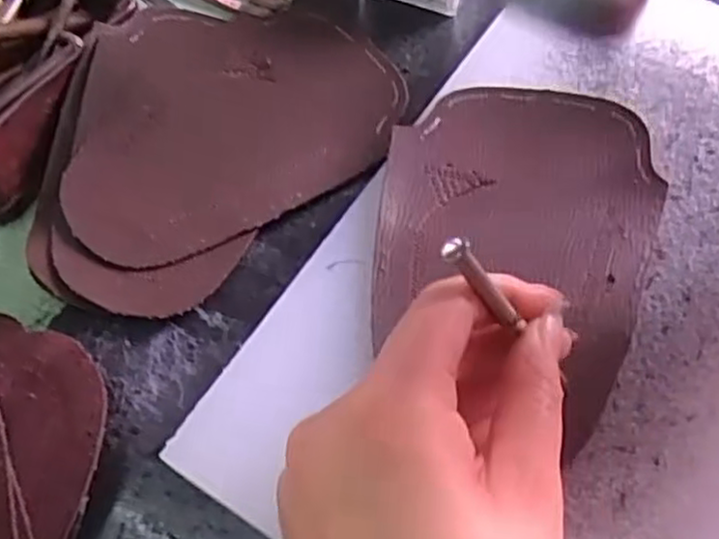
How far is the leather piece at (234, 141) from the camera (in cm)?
32.1
